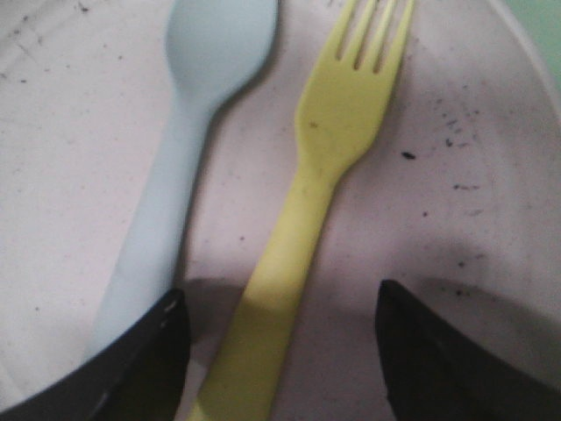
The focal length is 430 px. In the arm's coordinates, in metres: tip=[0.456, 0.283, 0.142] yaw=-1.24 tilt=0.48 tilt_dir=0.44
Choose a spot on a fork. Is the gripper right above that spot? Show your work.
Fork: pixel (347, 91)
Going straight down, the gripper lands at: (289, 318)
Gap right in the picture ~ 0.019 m
Gap up in the picture ~ 0.063 m
Picture right, in the arm's axes = (cos(yaw), sin(yaw)) = (cos(-1.24), sin(-1.24)) = (0.325, -0.946)
Picture up, in the arm's axes = (-sin(yaw), cos(yaw)) = (0.946, 0.325)
Move = gap right * picture right + gap up * picture up = 0.019 * (0.325, -0.946) + 0.063 * (0.946, 0.325) = (0.066, 0.003) m
New position = tip + move = (0.456, 0.283) + (0.066, 0.003) = (0.522, 0.286) m
Length of the move = sqrt(0.066**2 + 0.003**2) = 0.066 m
Lined up (within 0.02 m)? 0.066 >= 0.02, so no
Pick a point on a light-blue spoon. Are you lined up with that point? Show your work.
Light-blue spoon: pixel (219, 39)
Going straight down, the gripper lands at: (289, 318)
Gap right in the picture ~ -0.019 m
Gap up in the picture ~ 0.080 m
Picture right, in the arm's axes = (cos(yaw), sin(yaw)) = (cos(-1.24), sin(-1.24)) = (0.325, -0.946)
Picture up, in the arm's axes = (-sin(yaw), cos(yaw)) = (0.946, 0.325)
Move = gap right * picture right + gap up * picture up = -0.019 * (0.325, -0.946) + 0.080 * (0.946, 0.325) = (0.070, 0.044) m
New position = tip + move = (0.456, 0.283) + (0.070, 0.044) = (0.526, 0.327) m
Length of the move = sqrt(0.070**2 + 0.044**2) = 0.083 m
Lined up (within 0.02 m)? 0.083 >= 0.02, so no
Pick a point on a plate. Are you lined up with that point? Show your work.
Plate: pixel (458, 221)
Going straight down, the gripper lands at: (289, 318)
Gap right in the picture ~ 0.051 m
Gap up in the picture ~ 0.026 m
Picture right, in the arm's axes = (cos(yaw), sin(yaw)) = (cos(-1.24), sin(-1.24)) = (0.325, -0.946)
Picture up, in the arm's axes = (-sin(yaw), cos(yaw)) = (0.946, 0.325)
Move = gap right * picture right + gap up * picture up = 0.051 * (0.325, -0.946) + 0.026 * (0.946, 0.325) = (0.041, -0.040) m
New position = tip + move = (0.456, 0.283) + (0.041, -0.040) = (0.497, 0.243) m
Length of the move = sqrt(0.041**2 + (-0.040)**2) = 0.057 m
Lined up (within 0.02 m)? 0.057 >= 0.02, so no
